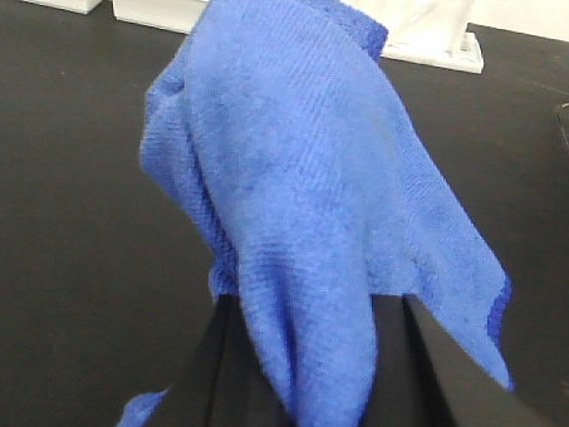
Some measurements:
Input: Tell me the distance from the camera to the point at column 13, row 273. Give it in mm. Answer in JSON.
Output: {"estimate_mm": 405}
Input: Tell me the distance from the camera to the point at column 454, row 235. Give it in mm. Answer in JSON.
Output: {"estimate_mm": 161}
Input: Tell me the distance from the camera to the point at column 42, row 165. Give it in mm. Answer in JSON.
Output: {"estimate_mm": 492}
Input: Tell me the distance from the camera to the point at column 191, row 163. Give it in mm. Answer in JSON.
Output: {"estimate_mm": 132}
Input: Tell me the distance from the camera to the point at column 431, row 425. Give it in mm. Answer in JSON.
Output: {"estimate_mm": 88}
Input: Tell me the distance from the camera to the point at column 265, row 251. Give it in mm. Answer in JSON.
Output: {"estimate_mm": 104}
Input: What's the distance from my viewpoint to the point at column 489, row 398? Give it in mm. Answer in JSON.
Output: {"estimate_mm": 84}
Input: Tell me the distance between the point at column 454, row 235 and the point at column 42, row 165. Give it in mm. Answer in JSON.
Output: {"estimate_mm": 405}
